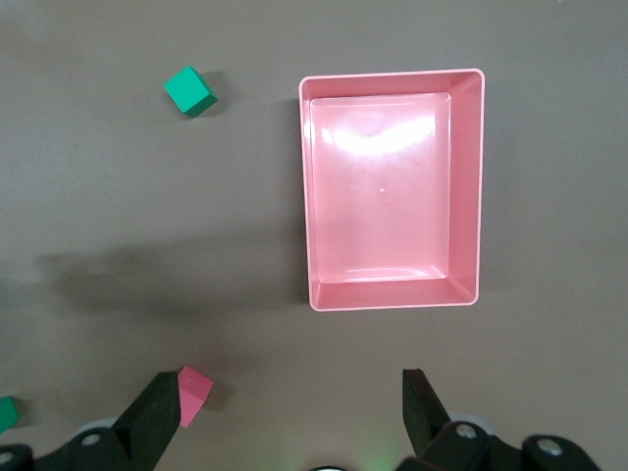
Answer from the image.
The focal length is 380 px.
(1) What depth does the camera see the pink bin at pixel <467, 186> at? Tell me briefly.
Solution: I'd say 21 inches.
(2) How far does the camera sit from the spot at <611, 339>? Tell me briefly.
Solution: 26 inches from the camera.
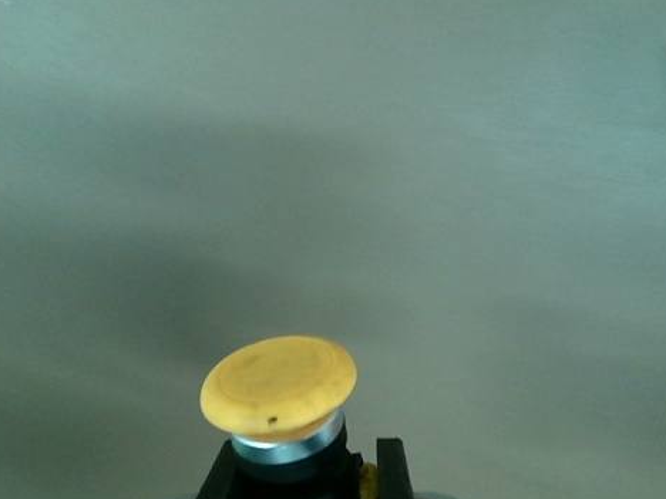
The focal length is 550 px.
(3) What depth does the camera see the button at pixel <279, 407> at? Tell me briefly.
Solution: I'd say 5 inches.
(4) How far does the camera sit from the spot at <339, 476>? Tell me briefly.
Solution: 5 inches from the camera.
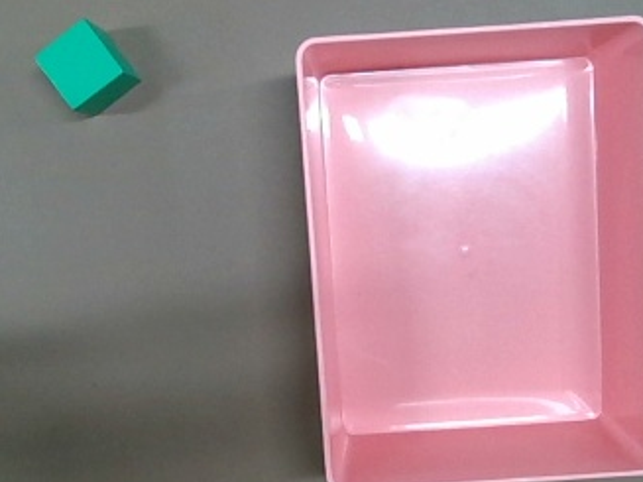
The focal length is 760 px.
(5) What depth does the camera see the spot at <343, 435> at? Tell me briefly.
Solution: I'd say 24 inches.
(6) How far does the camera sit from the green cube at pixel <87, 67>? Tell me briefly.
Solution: 23 inches from the camera.
